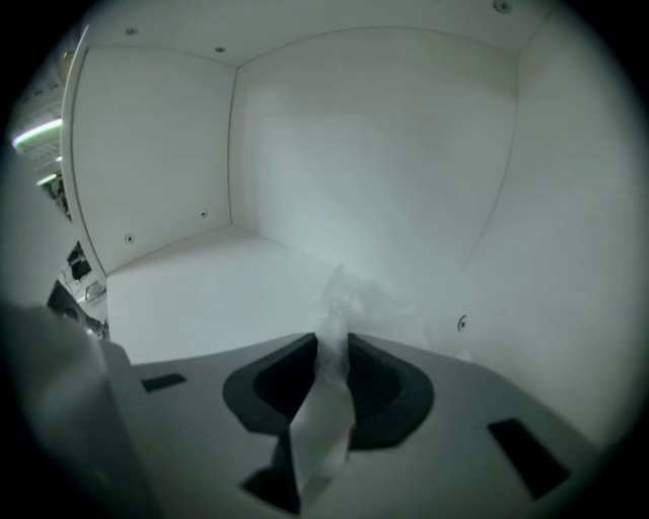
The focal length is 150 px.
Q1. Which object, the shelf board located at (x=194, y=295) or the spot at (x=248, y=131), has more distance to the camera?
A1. the spot at (x=248, y=131)

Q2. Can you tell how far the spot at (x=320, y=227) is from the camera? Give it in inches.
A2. ~7.2 inches

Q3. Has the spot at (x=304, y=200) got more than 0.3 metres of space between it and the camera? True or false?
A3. false

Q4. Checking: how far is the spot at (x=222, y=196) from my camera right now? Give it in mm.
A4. ~242 millimetres

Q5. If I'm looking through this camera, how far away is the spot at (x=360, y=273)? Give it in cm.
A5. ~18.3 centimetres

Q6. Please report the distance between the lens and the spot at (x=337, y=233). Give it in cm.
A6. ~17.6 centimetres

